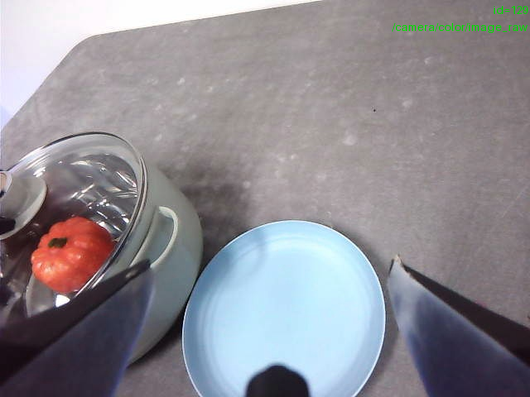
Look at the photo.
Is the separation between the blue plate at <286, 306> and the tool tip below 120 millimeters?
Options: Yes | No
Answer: No
